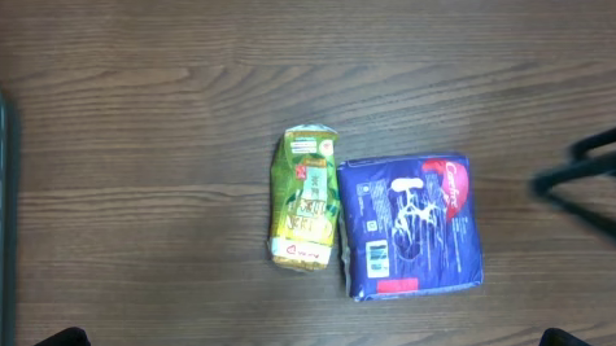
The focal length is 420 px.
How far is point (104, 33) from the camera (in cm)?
43.5
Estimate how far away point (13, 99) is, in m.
0.428
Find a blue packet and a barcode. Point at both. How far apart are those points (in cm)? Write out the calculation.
Blue packet: pixel (411, 253), depth ≈ 37.7 cm
Barcode: pixel (376, 246), depth ≈ 37.8 cm
Offset in the image plane ≈ 3.2 cm
Depth offset = 37.8 − 37.7 = 0.1 cm
Total distance = √(offset in the image plane² + depth offset²) = √(3.2² + 0.1²) = 3.2 cm
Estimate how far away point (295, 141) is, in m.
0.395
